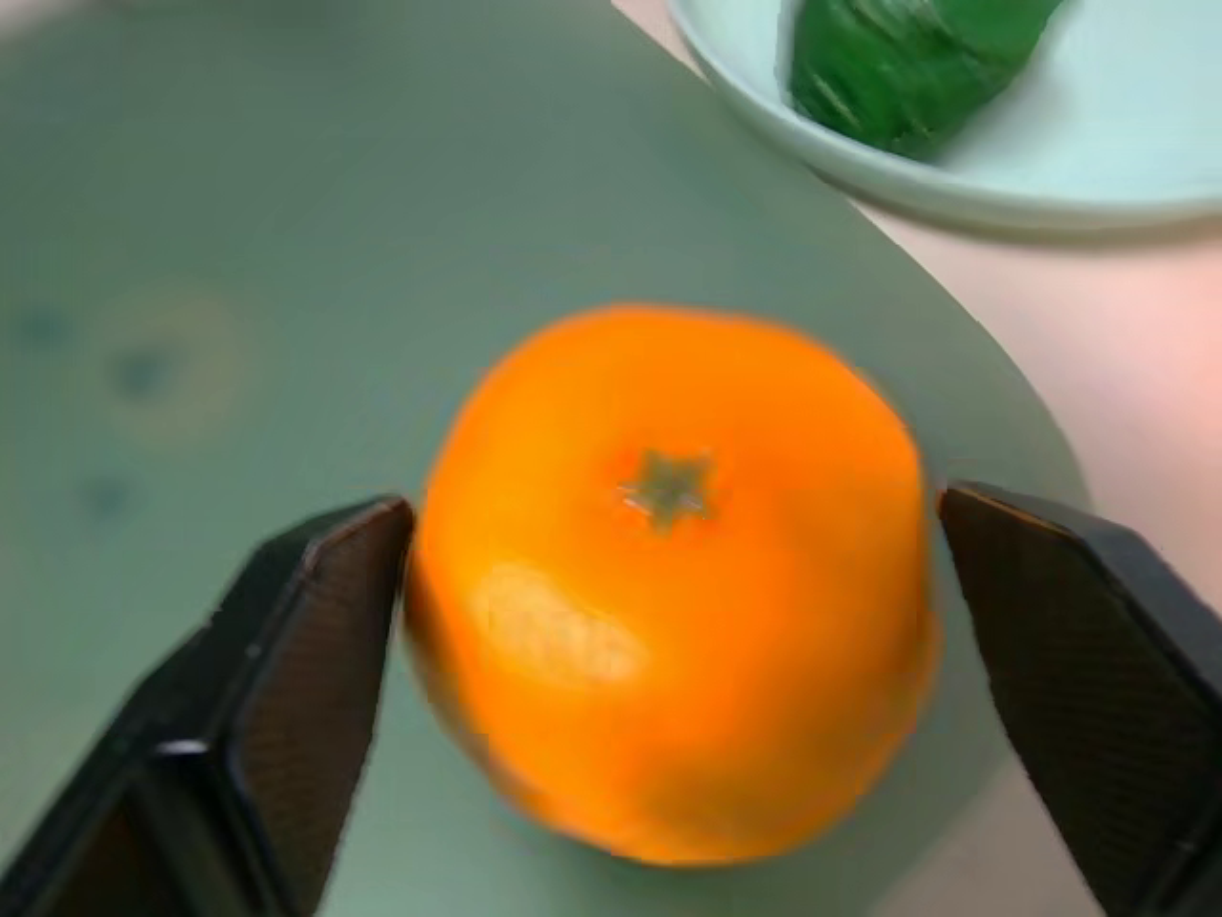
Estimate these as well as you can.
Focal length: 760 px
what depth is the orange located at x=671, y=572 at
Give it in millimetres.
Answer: Around 80 mm.
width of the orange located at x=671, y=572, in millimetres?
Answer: About 59 mm across.
